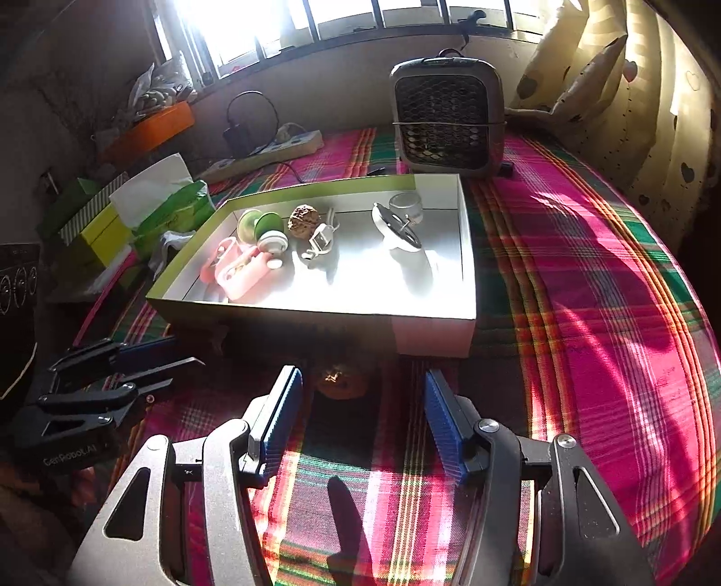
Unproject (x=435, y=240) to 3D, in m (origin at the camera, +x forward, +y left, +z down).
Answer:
(0.202, -0.059, -0.047)

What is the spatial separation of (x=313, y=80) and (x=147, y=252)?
479 mm

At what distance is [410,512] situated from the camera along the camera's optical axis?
9.5 centimetres

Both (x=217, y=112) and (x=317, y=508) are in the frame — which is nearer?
(x=317, y=508)

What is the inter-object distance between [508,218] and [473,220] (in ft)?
0.108

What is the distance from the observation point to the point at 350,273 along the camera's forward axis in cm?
19.8

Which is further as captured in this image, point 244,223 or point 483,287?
point 244,223

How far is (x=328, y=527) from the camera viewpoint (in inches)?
3.77

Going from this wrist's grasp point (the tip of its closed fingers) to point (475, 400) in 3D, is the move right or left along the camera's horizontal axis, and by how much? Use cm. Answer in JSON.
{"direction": "right", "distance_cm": 5.7}

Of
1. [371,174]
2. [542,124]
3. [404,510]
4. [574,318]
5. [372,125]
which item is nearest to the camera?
[404,510]

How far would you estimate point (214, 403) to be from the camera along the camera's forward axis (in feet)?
0.495

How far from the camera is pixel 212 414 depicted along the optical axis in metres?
0.146

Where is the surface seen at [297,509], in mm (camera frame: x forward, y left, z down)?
(103, 29, 99)

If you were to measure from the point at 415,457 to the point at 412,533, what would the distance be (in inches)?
1.49

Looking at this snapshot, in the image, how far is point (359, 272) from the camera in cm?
19.6

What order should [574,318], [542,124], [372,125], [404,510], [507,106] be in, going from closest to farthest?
[404,510] → [574,318] → [542,124] → [507,106] → [372,125]

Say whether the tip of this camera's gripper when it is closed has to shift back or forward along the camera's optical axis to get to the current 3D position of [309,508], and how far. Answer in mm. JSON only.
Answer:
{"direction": "back", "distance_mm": 26}

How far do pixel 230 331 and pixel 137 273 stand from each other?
10.91 inches

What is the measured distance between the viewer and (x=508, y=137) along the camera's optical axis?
1.158ft

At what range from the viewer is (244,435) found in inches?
2.79

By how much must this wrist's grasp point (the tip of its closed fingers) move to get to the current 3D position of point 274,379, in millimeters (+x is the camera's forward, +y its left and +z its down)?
(26, 51, 9)

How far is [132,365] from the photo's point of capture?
136 millimetres

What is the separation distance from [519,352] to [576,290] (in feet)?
0.236

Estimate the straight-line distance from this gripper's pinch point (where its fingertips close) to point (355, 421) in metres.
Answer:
0.023

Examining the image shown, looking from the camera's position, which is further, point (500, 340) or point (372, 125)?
point (372, 125)

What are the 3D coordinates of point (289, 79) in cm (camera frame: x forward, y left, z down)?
(45.2, 15.2, -49.2)

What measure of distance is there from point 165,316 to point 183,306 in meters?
0.045
